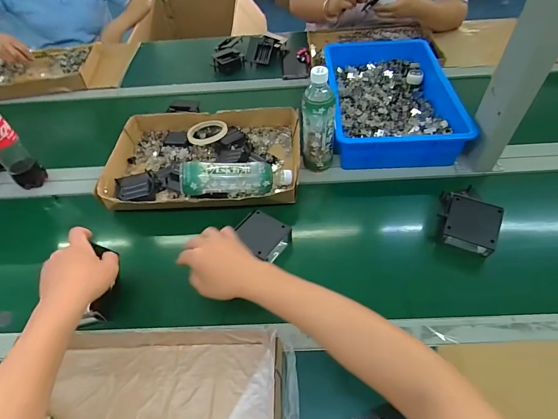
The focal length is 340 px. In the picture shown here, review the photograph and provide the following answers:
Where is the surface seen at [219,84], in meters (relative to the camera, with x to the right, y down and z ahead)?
(-0.184, -0.387, 1.045)

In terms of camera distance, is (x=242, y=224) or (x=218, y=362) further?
(x=242, y=224)

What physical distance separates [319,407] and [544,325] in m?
0.36

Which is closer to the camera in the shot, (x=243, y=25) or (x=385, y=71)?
(x=385, y=71)

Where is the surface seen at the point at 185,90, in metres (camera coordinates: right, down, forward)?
(-0.290, -0.368, 1.047)

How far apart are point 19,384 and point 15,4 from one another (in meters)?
1.42

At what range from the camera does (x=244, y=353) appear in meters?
0.50

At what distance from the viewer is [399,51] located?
0.94 m

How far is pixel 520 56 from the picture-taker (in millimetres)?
544

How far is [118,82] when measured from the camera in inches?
42.98

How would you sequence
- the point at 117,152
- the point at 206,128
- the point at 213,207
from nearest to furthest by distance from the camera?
the point at 213,207, the point at 117,152, the point at 206,128

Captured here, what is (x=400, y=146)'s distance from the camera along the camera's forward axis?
67.4 centimetres

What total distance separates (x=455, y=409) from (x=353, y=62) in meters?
0.88

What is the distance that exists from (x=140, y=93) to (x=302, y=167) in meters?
0.62

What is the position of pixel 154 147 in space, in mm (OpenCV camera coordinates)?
(-303, -152, 824)

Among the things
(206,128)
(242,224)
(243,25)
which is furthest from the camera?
(243,25)

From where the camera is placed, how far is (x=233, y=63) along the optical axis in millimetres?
1055

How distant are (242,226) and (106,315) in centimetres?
27.2

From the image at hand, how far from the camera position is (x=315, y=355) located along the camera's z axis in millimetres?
489

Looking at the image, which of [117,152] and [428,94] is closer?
[117,152]

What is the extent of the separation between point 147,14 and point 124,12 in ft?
0.33

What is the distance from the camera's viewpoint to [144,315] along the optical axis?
0.60 metres

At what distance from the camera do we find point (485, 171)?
2.289 ft
